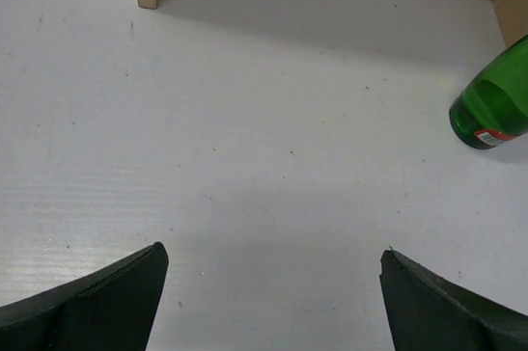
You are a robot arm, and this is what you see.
> left/right distance from the fingertips to the bottle near 525,79
Use cm. Leave out the unit. Positive means left.
-18.5
> Is the bottle near 525,79 beyond where the jaws end up after a 10 cm advance along their pointing direction?
Yes
